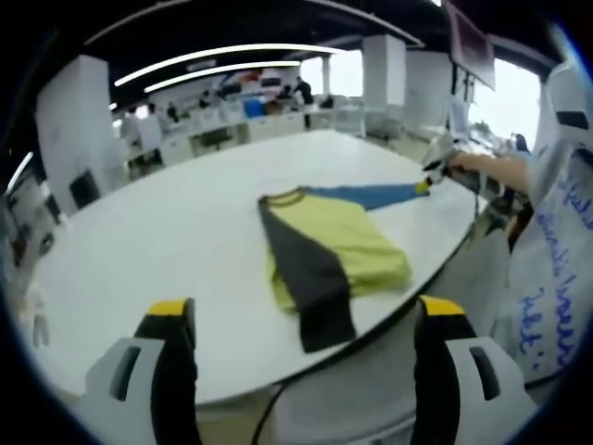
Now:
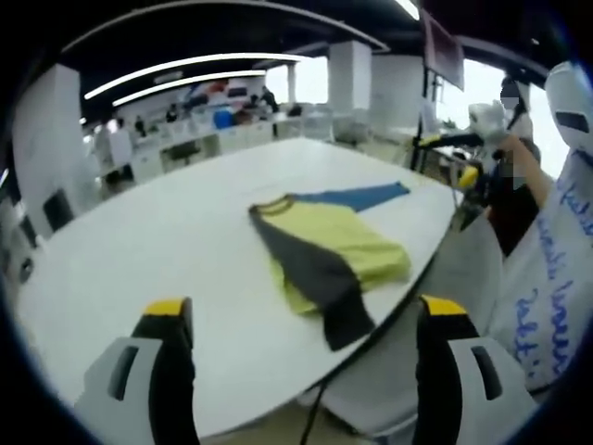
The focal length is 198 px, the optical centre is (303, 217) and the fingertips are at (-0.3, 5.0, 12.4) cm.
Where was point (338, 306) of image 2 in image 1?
[319, 307]
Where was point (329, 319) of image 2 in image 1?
[307, 319]
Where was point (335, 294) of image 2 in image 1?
[319, 295]
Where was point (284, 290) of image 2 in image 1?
[273, 284]
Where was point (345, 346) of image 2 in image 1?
[319, 350]
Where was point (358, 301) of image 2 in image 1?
[345, 306]
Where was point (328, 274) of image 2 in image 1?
[317, 274]
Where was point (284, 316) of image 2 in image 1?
[269, 311]
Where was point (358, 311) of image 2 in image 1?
[342, 315]
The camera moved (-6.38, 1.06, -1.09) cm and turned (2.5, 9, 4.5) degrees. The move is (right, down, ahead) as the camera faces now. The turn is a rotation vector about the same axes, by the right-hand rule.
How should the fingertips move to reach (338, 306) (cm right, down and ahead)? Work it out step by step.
Same point in image 1: (319, 307)
Lens distortion: small
Corrected for the turn = (319, 307) rotated by (-2.5, -9, -4.5) degrees = (295, 317)
Disparity in x = 295 - 338 = -43 px
Pixels from centre = 295 - 303 = -8 px
Depth = (focal length · move right - pixels from centre · move ahead) / disparity = (198 · (-6.38) - (-8) · (-1.09)) / (-43) = (-1263.24 - 8.72) / (-43) = -1271.96 / (-43) = 29.6 cm
Right of the camera ≈ 5.8 cm
Down from the camera ≈ 14.4 cm
Offset = (right, down, depth) - fingertips = (5.8, 14.4, 29.6) - (-0.3, 5.0, 12.4) = (6.1, 9.4, 17.2) cm
Would the fingertips close on that exact spot? no
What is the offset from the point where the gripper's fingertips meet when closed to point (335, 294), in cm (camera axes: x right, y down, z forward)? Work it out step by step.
Same point in image 1: (319, 295)
Lens distortion: small
Corrected for the turn = (319, 295) rotated by (-2.5, -9, -4.5) degrees = (294, 305)
Disparity in x = 294 - 335 = -41 px
Pixels from centre = 294 - 303 = -9 px
Depth = (focal length · move right - pixels from centre · move ahead) / disparity = (198 · (-6.38) - (-9) · (-1.09)) / (-41) = (-1263.24 - 9.81) / (-41) = -1273.05 / (-41) = 31.0 cm
Right of the camera ≈ 5.5 cm
Down from the camera ≈ 12.8 cm
Offset = (right, down, depth) - fingertips = (5.5, 12.8, 31.0) - (-0.3, 5.0, 12.4) = (5.8, 7.8, 18.6) cm
Would the fingertips close on that exact spot? no
